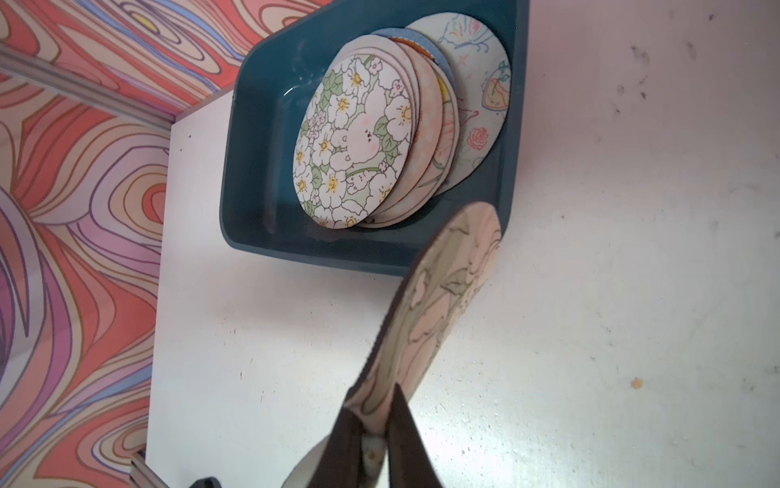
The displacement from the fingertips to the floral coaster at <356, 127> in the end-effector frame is 0.027 meters to the left, 0.059 meters up and 0.261 meters forward.
